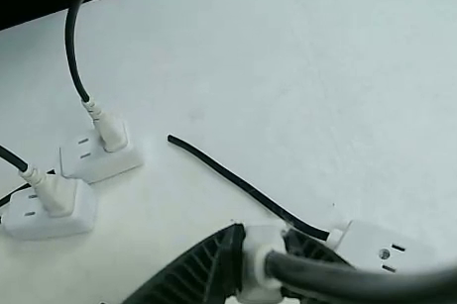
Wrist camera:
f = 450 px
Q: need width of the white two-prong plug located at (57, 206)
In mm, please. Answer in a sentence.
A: To fit around the white two-prong plug located at (57, 206), the fingers should spread 52mm.
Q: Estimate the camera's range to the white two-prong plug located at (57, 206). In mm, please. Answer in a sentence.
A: The distance between the lens and the white two-prong plug located at (57, 206) is 255mm.
